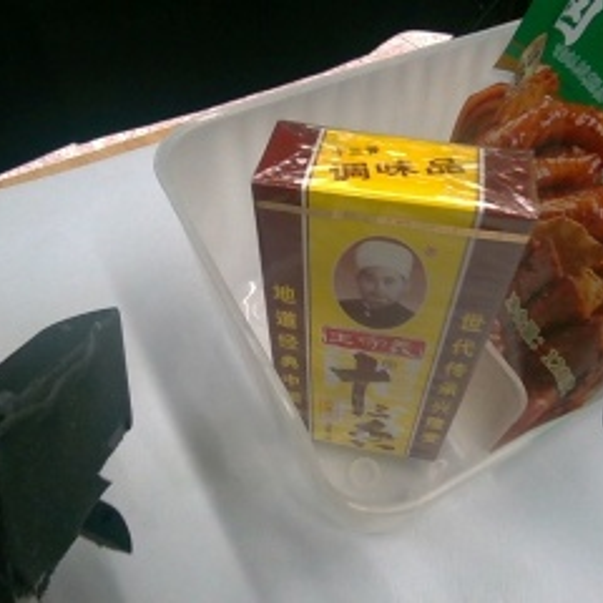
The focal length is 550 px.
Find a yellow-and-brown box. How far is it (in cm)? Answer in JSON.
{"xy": [398, 217], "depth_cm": 11.5}
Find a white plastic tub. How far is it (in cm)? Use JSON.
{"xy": [400, 94], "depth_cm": 23.6}
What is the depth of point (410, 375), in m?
0.159
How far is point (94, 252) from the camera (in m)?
0.284
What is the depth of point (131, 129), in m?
1.202
